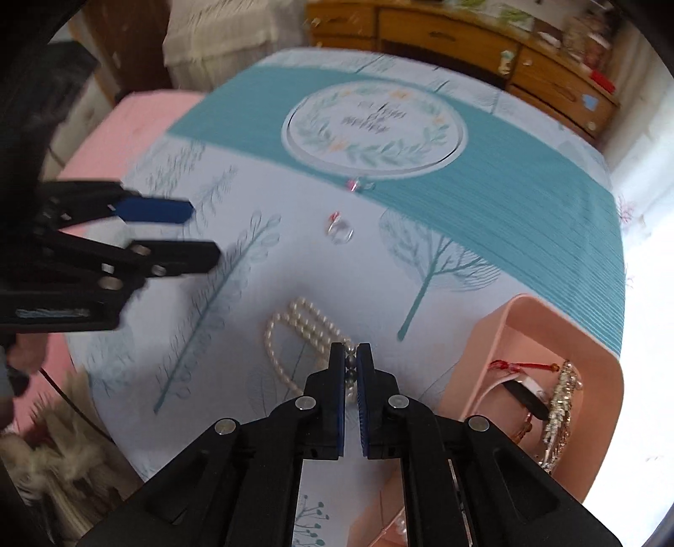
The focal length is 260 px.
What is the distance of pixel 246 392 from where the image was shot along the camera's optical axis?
15.3cm

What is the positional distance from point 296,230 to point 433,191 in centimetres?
11.7

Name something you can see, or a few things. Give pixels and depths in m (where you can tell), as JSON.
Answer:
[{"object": "pink box", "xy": [560, 324], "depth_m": 0.113}, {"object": "pearl necklace", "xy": [301, 332]}, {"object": "tablecloth", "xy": [505, 202], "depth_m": 0.190}]

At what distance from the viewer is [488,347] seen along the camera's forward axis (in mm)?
110

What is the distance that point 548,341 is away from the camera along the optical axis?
0.134m

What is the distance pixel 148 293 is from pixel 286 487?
22.2 cm

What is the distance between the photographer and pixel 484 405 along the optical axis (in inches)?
5.37

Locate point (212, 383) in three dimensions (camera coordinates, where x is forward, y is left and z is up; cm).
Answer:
(15.6, 9.4, -6.8)

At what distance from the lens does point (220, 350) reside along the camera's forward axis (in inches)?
6.46

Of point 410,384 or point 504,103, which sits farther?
point 504,103

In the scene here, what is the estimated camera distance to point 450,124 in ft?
0.758

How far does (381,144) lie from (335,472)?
0.273 meters

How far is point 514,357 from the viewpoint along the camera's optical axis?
14.4 cm

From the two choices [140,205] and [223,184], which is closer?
[140,205]

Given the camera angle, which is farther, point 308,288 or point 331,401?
point 308,288

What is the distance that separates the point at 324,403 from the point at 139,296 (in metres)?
0.214

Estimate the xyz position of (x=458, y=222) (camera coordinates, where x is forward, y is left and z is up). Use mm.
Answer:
(185, -89, 52)

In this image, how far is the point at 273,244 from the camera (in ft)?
0.621
